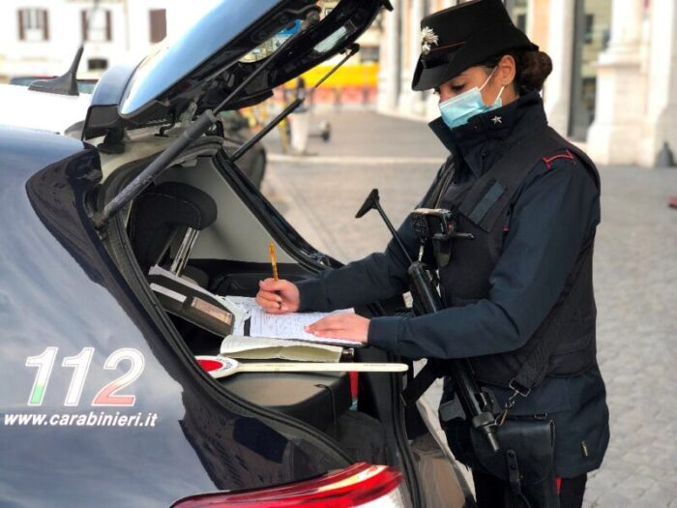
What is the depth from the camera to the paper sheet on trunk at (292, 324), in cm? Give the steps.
Edges: (233, 328), (361, 345)
Real span across the line of sight ≈ 32.8 cm
Span in the image = √((361 - 233)² + (345 - 328)²) = 129 px
Focal length ≈ 1070 px
Depth = focal length · real span / span in the image = 1070 · 32.8 / 129 = 272.1 cm
